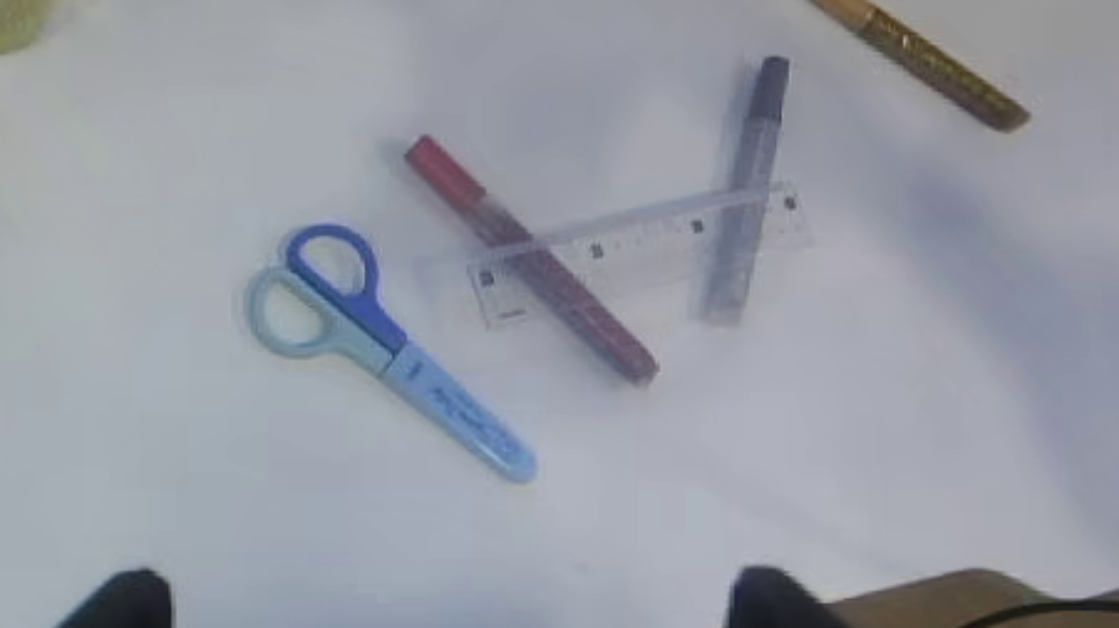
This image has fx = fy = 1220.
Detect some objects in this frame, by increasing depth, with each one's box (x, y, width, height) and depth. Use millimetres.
1. blue scissors: [248, 223, 288, 261], 434 mm
2. red marker: [404, 137, 254, 248], 465 mm
3. clear plastic ruler: [466, 184, 345, 146], 496 mm
4. grey marker: [702, 57, 87, 268], 502 mm

